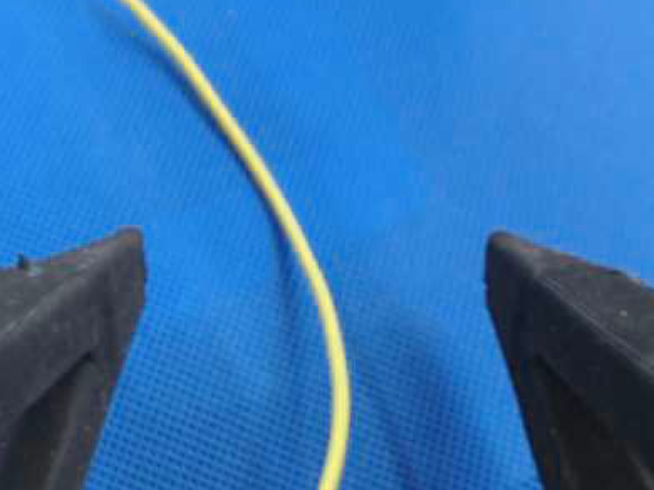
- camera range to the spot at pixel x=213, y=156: 0.184 m
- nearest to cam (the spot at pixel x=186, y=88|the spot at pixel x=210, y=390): the spot at pixel x=210, y=390
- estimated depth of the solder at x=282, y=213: 0.177 m
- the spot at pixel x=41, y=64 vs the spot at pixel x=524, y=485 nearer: the spot at pixel x=524, y=485
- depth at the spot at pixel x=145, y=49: 0.193 m
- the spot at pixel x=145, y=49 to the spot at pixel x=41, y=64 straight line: 0.019 m
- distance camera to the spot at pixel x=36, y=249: 0.172 m
